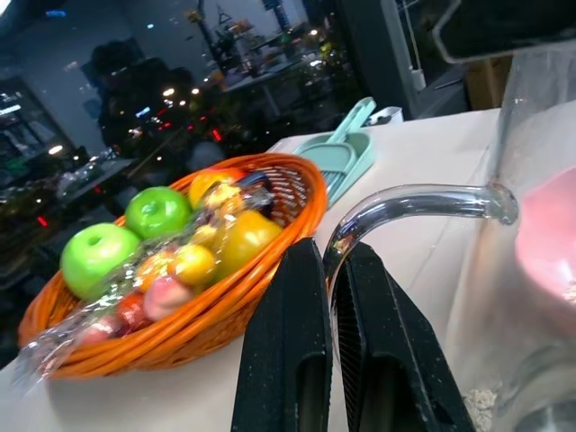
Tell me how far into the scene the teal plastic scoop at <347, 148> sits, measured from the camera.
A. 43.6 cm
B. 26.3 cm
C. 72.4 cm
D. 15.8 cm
A

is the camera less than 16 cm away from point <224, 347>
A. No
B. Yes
A

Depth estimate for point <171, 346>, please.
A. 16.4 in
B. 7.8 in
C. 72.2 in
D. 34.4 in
B

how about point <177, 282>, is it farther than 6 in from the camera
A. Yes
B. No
A

